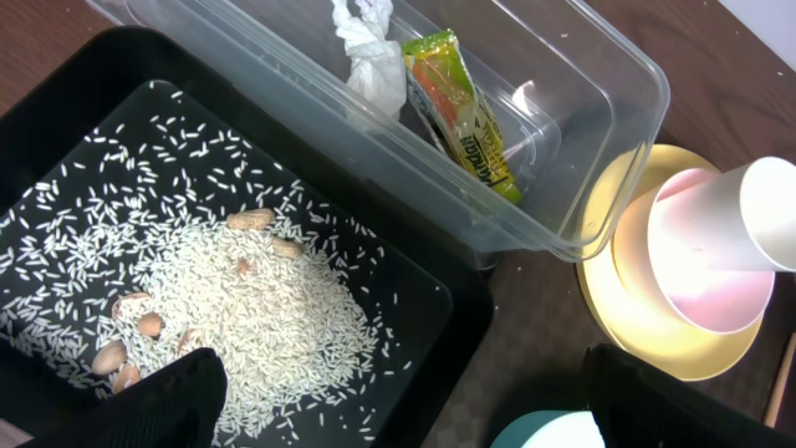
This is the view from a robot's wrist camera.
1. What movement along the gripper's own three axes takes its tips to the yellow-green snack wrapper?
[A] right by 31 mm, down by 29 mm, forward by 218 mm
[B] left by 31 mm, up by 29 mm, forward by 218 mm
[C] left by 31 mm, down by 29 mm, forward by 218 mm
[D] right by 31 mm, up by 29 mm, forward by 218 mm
D
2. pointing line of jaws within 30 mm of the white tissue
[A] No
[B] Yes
A
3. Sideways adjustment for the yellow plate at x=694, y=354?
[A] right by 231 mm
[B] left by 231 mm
A
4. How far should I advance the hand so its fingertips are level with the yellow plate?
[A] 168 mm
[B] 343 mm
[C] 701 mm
A
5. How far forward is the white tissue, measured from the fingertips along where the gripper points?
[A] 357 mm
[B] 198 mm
B
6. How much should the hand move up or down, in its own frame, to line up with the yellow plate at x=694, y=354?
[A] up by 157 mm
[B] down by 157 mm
B
